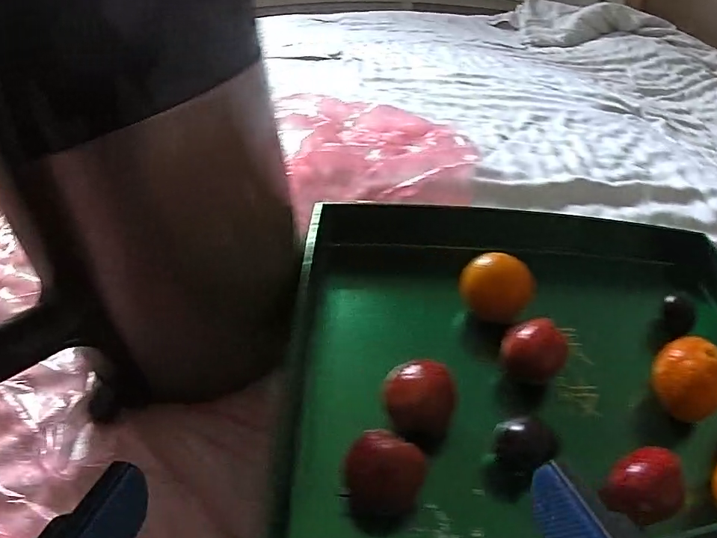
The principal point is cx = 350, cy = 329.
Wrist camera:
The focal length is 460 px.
Query: What is the position of the apple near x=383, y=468 expressed in the camera frame? Axes: x right, y down, z forward. Answer in m.
Result: 0.017, 0.052, 0.166
